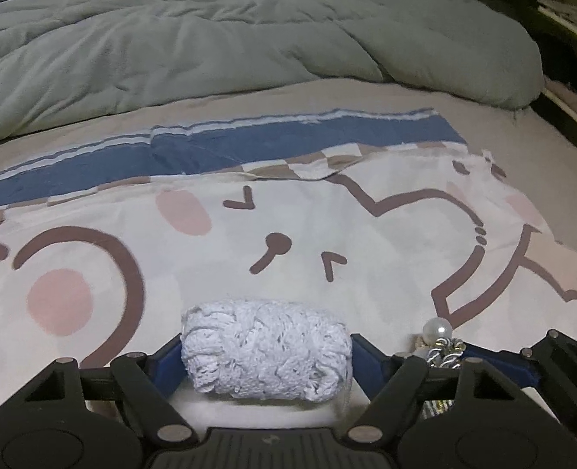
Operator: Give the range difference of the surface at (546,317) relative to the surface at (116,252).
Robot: 1.4 in more distance.
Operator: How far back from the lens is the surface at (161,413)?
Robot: The depth is 2.5 in.
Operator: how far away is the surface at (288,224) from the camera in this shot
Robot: About 9.1 in from the camera.
